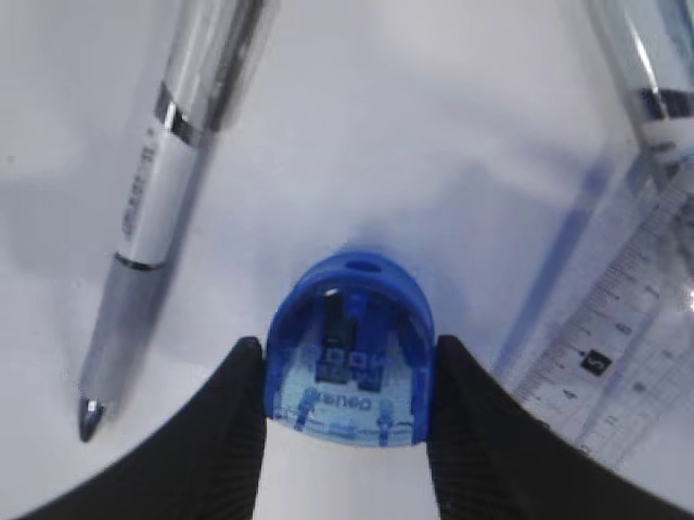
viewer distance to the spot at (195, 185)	13 cm
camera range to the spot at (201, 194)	13 cm
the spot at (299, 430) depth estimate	11 cm
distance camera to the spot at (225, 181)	13 cm
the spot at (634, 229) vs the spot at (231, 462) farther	the spot at (634, 229)
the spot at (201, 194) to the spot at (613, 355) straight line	11 cm
